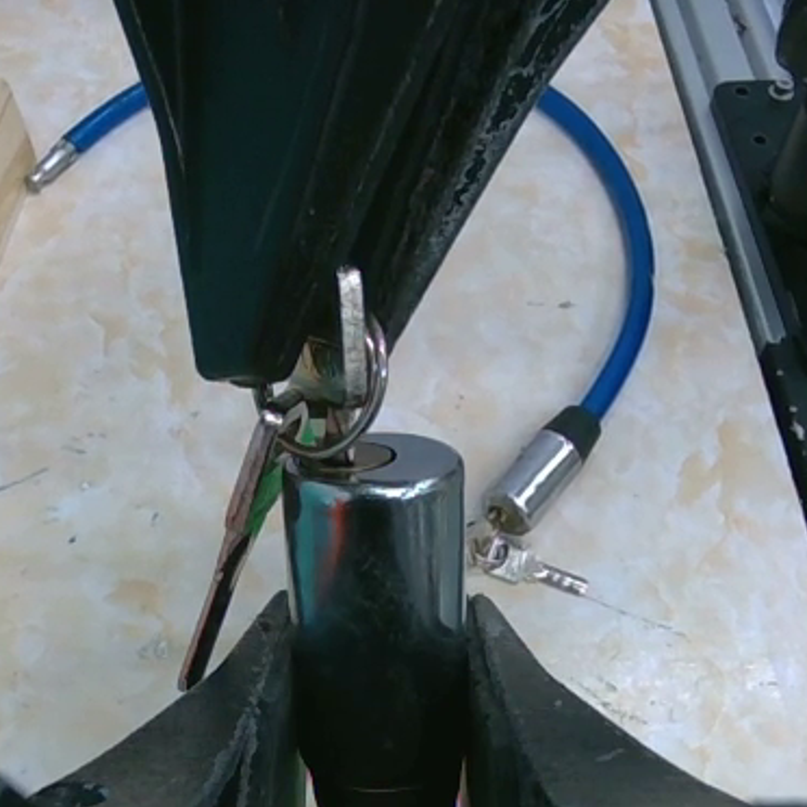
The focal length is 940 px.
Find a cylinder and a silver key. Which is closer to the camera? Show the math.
Cylinder: pixel (374, 508), depth ≈ 9.9 cm
Silver key: pixel (508, 562), depth ≈ 37.9 cm
Compare the depths: 9.9 < 37.9
Closer to the camera: cylinder
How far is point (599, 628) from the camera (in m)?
0.37
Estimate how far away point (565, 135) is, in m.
0.51
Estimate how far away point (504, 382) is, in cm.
42.7
